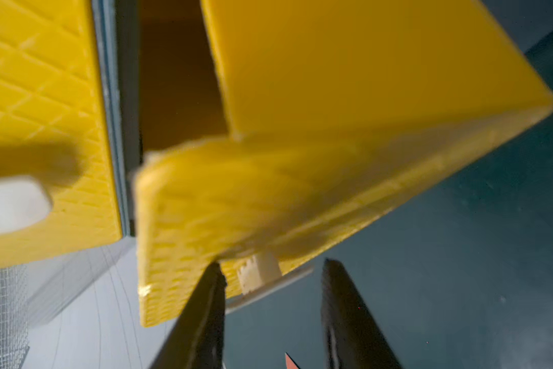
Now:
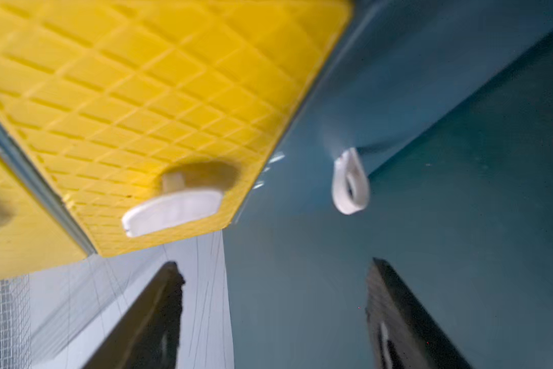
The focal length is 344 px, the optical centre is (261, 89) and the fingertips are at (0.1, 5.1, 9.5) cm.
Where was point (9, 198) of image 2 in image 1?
[88, 153]
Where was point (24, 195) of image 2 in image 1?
[103, 150]
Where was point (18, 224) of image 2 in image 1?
[81, 188]
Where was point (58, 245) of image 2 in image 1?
[102, 220]
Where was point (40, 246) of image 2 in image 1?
[85, 220]
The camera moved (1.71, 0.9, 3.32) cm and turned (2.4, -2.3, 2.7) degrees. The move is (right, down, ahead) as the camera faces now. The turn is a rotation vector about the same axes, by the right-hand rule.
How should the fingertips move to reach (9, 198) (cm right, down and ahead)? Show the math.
In image 1: (88, 153)
Lens distortion: small
Corrected for the turn = (88, 153) rotated by (-2.4, 2.3, -2.7) degrees = (107, 174)
Parallax in x = 107 - 9 = 98 px
Pixels from centre = 107 - 261 = -154 px
Depth = (focal length * move right - pixels from centre * move ahead) / parallax = (344 * 1.71 - (-154) * 3.32) / 98 = (588.24 - (-511.28)) / 98 = 1099.52 / 98 = 11.2 cm
Right of the camera ~ -8.3 cm
Down from the camera ~ 3.3 cm
From the fingertips = (right, down, depth) - fingertips = (-8.3, 3.3, 11.2) - (0.1, 5.1, 9.5) = (-8.4, -1.8, 1.7) cm
Between the fingers? no
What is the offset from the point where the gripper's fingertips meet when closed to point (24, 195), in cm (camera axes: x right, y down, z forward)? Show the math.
In image 1: (103, 150)
Lens distortion: small
Corrected for the turn = (103, 150) rotated by (-2.4, 2.3, -2.7) degrees = (121, 171)
Parallax in x = 121 - 24 = 97 px
Pixels from centre = 121 - 261 = -140 px
Depth = (focal length * move right - pixels from centre * move ahead) / parallax = (344 * 1.71 - (-140) * 3.32) / 97 = (588.24 - (-464.8)) / 97 = 1053.04 / 97 = 10.9 cm
Right of the camera ~ -7.6 cm
Down from the camera ~ 3.1 cm
From the fingertips = (right, down, depth) - fingertips = (-7.6, 3.1, 10.9) - (0.1, 5.1, 9.5) = (-7.7, -2.0, 1.4) cm
Between the fingers? no
